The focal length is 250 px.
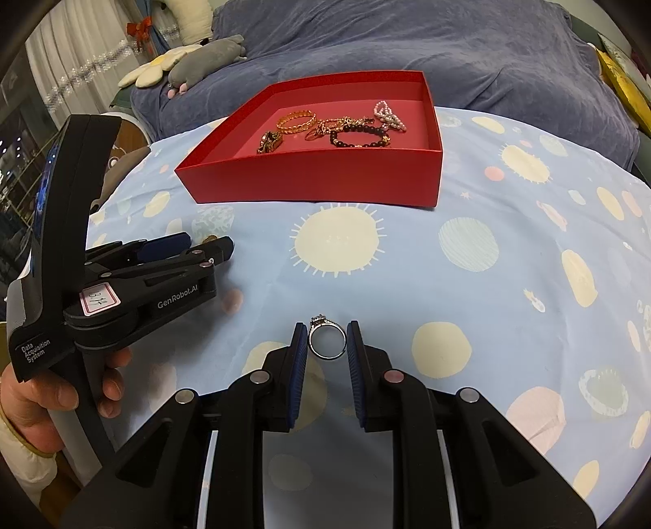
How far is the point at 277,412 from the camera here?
0.07 m

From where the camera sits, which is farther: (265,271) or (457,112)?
(457,112)

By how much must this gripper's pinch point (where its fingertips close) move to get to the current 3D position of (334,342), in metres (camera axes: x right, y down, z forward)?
(0.004, 0.008, 0.007)

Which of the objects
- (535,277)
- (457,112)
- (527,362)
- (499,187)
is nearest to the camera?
(527,362)

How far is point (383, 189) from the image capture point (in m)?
0.17

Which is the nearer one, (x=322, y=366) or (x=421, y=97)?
(x=322, y=366)

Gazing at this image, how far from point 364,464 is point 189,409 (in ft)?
0.30

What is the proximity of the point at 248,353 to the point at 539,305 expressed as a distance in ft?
0.62

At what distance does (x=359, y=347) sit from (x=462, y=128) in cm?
28.9

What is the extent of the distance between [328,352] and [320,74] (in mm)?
799

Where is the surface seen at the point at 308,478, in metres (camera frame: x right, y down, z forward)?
(-0.009, 0.111, 0.094)

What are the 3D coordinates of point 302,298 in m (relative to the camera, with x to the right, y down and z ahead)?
(-0.015, 0.022, 0.156)

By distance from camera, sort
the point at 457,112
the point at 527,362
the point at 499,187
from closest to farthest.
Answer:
the point at 527,362, the point at 499,187, the point at 457,112

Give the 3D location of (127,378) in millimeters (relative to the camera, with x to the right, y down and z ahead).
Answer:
(-161, 93, 140)

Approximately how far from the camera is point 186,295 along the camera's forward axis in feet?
0.36

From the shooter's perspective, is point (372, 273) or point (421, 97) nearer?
point (372, 273)

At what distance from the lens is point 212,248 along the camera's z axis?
0.538ft

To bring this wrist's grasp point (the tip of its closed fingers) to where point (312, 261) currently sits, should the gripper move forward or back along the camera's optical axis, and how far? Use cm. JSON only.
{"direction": "forward", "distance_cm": 4.1}

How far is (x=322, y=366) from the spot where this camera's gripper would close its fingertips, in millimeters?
20

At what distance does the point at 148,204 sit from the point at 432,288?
0.35 meters

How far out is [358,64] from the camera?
1.874ft

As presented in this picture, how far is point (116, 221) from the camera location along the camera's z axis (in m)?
0.28

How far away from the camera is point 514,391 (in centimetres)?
9.6

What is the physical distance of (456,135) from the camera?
9.13 inches

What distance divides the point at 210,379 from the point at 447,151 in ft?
0.93

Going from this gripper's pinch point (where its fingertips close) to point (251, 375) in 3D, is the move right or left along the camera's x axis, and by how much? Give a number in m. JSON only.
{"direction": "left", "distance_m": 0.026}

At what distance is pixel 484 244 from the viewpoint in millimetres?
152
